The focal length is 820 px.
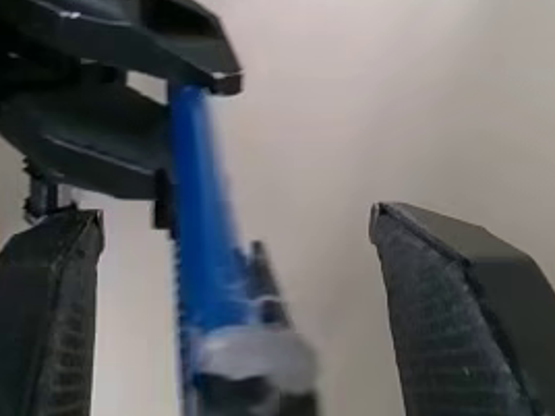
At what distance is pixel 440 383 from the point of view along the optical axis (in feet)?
0.267

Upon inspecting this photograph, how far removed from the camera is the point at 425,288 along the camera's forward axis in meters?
0.085

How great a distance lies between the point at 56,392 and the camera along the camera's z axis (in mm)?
68

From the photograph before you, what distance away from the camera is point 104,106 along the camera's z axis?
0.563 feet

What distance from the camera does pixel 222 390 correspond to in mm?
79

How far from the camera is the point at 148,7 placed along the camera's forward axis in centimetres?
14.1

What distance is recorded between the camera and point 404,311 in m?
0.093

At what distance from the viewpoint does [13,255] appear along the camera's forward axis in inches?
3.07

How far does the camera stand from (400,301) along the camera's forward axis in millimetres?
94
